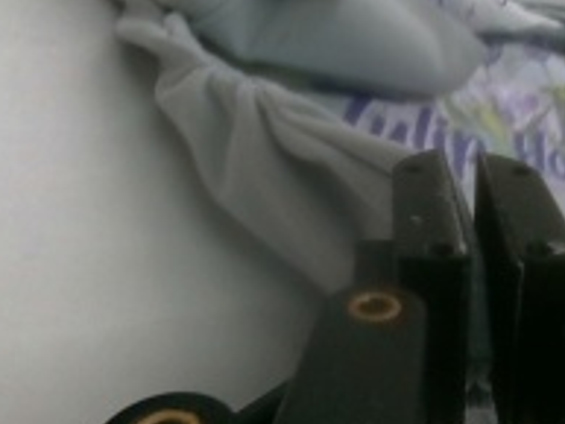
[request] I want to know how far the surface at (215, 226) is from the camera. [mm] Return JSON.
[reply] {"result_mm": 182}
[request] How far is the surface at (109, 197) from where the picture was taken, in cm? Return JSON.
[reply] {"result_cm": 17.6}
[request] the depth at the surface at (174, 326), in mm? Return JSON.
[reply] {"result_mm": 158}
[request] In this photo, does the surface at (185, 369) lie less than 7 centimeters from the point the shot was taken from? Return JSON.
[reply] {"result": false}
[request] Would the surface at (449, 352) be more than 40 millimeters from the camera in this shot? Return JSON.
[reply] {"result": true}
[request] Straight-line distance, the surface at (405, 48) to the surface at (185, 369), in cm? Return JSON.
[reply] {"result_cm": 12.8}
